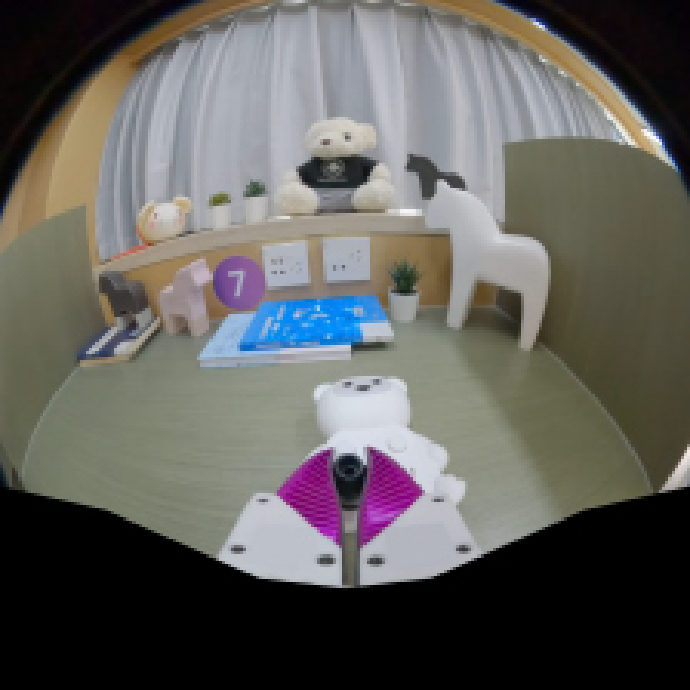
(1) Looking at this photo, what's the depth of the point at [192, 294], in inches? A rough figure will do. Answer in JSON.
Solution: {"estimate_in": 17}
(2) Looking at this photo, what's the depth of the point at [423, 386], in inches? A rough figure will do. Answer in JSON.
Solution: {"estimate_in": 13}
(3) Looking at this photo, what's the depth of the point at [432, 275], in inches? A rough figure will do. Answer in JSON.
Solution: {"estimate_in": 20}
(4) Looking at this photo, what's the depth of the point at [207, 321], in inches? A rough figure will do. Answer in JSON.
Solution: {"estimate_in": 20}
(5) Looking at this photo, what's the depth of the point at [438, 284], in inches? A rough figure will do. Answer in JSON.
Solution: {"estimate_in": 21}
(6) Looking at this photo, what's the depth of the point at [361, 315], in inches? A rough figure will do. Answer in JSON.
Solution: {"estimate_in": 18}
